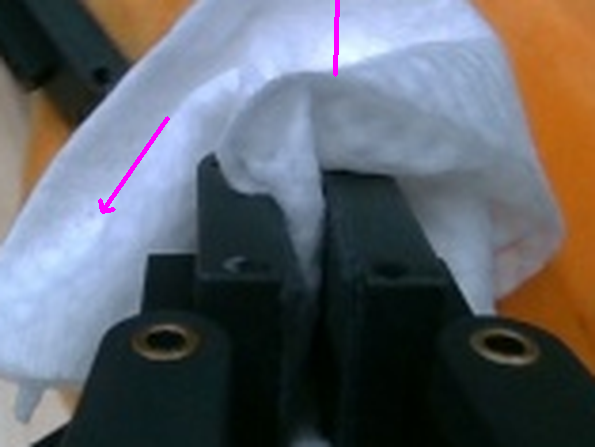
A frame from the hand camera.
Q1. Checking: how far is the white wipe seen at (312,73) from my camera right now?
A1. Looks like 3.5 inches.

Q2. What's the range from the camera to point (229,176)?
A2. Close to 3.5 inches.

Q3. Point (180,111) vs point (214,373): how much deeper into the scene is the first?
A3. Point (180,111) sits 1.1 inches further back.

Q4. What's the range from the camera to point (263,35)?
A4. Close to 3.8 inches.

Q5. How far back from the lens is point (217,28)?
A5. It's roughly 3.7 inches from the lens.

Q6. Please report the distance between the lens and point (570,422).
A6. Approximately 2.5 inches.

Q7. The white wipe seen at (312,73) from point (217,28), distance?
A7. About 0.5 inches apart.

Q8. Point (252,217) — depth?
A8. Point (252,217) sits about 3.3 inches away.

